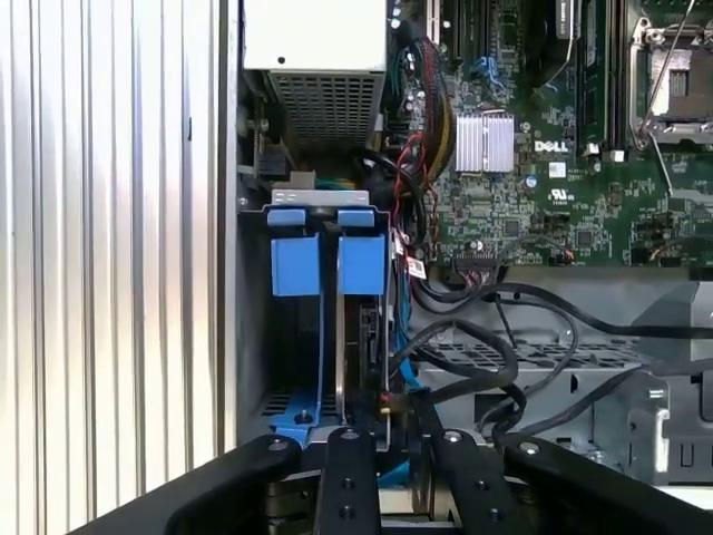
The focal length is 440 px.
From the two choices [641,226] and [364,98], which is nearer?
[364,98]

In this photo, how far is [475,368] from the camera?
0.863 feet

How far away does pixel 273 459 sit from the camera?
0.101 m

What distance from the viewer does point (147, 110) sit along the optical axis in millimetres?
343

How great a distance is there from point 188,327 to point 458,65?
291 mm

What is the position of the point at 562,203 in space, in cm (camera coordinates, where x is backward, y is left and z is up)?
(-34.3, -16.1, 5.5)

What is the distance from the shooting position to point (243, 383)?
0.220 meters

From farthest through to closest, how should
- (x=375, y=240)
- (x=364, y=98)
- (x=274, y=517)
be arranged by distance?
(x=364, y=98) → (x=375, y=240) → (x=274, y=517)

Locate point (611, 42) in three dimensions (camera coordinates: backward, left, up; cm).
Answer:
(-32.2, -18.9, 17.0)

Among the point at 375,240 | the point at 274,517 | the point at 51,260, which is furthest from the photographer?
the point at 51,260

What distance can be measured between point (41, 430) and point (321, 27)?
356 millimetres

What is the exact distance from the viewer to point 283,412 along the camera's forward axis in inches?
9.50

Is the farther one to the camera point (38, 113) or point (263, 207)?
point (38, 113)

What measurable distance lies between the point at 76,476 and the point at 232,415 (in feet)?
0.795

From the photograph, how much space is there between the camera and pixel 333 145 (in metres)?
0.304

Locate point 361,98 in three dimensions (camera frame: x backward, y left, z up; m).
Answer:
(-0.221, -0.003, 0.088)

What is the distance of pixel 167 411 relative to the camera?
0.344 m

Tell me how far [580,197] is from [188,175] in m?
0.308

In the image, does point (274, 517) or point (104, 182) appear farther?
point (104, 182)

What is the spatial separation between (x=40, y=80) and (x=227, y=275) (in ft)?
0.931

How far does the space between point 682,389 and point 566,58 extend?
0.216 meters

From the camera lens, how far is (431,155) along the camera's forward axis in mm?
276

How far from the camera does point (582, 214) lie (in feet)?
1.130
